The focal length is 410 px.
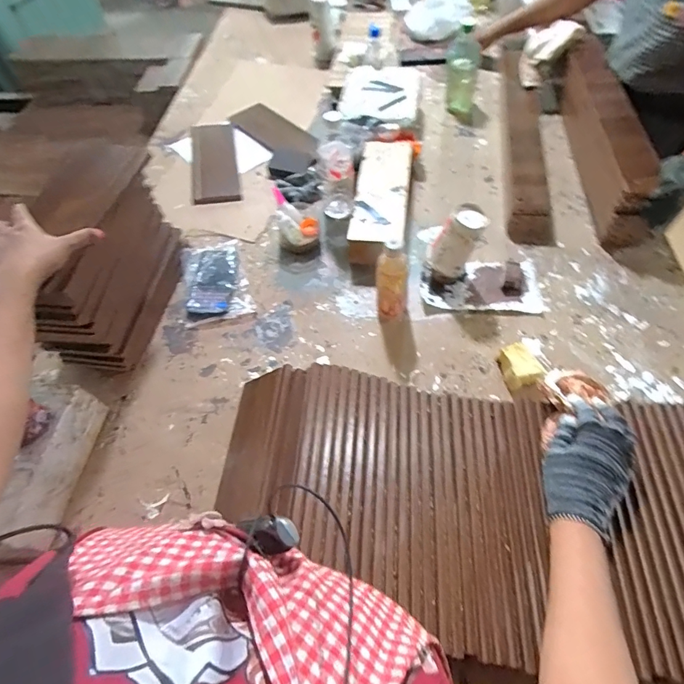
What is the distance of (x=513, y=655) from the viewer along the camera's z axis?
42.4 centimetres

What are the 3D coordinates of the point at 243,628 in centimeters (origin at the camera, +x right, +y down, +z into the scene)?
(-5.3, 15.3, 22.3)

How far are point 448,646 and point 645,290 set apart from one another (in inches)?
29.37

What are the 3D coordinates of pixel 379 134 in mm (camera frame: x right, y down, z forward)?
(98, -534, 1058)

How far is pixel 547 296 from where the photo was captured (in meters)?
0.812

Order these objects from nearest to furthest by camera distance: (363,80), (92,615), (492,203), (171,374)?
(92,615)
(171,374)
(492,203)
(363,80)

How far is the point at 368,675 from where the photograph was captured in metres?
0.207

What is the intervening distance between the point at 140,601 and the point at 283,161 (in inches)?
43.61

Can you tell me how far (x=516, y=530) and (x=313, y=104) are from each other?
1.483 m

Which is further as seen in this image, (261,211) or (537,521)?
(261,211)

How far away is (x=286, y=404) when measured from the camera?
614 millimetres

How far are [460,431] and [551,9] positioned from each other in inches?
53.11

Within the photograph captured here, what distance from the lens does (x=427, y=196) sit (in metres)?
1.027

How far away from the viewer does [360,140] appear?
105.4 centimetres

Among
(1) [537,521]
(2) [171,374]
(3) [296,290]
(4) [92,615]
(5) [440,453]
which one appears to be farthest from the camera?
(3) [296,290]

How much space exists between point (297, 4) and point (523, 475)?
2.128m

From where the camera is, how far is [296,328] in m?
0.818

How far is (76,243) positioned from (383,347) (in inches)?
19.98

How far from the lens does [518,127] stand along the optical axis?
1058 millimetres

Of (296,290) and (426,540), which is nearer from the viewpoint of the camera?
(426,540)

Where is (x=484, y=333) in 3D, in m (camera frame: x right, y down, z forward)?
(0.271, -0.017, 0.783)

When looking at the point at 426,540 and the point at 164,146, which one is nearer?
the point at 426,540

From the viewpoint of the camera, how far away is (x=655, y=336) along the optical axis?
0.749 meters
